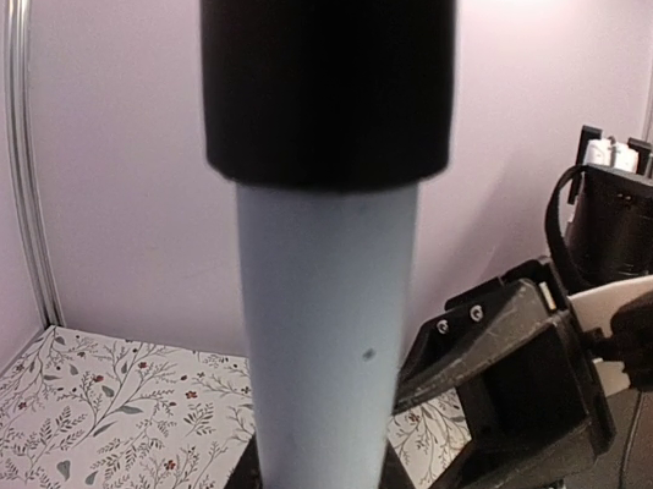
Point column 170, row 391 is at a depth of 0.542 meters.
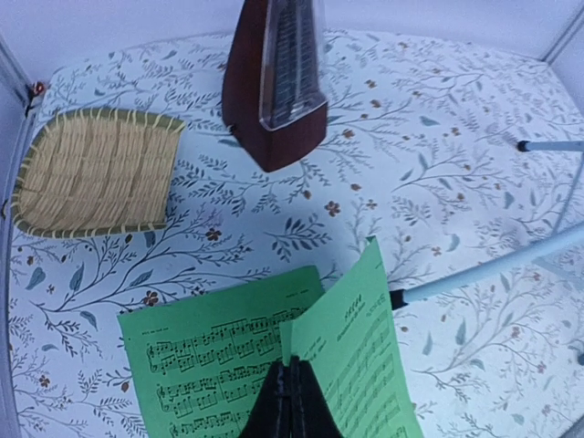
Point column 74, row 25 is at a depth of 0.332 meters.
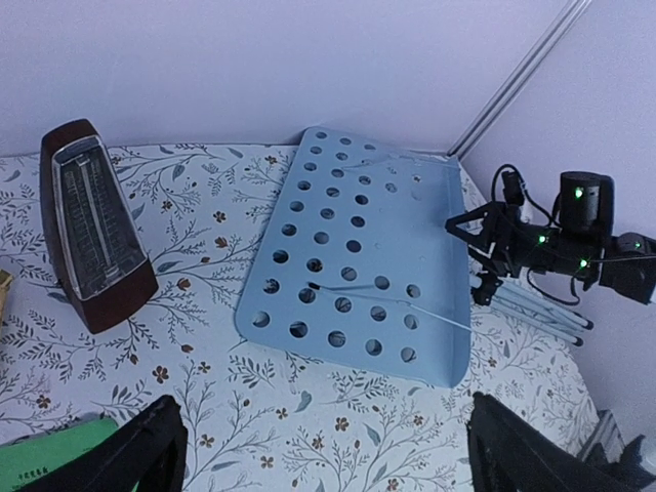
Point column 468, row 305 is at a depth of 0.402 meters.
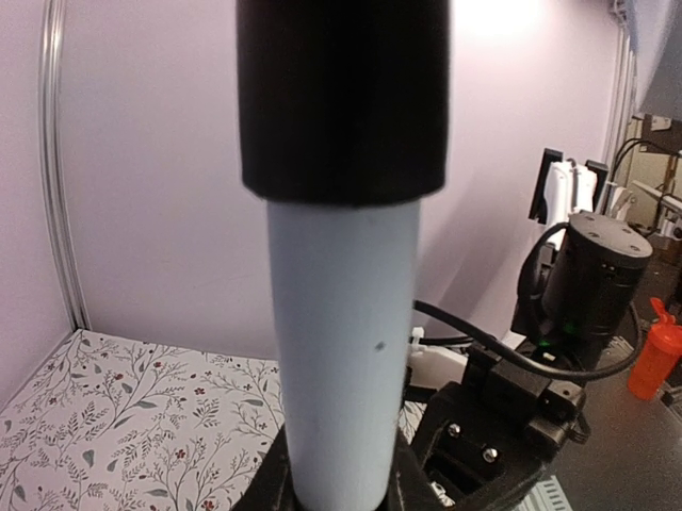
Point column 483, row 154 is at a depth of 0.550 meters.
